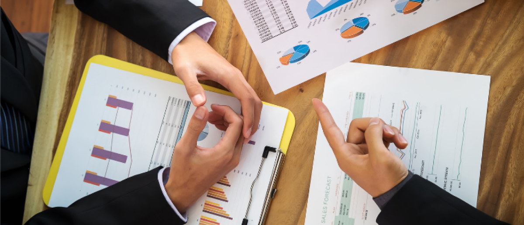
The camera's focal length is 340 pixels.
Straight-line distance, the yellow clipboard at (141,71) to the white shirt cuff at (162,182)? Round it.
Around 16 centimeters, point to point.

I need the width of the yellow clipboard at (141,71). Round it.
Roughly 23 centimeters.

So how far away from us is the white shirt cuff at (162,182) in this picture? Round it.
Its depth is about 43 centimeters.

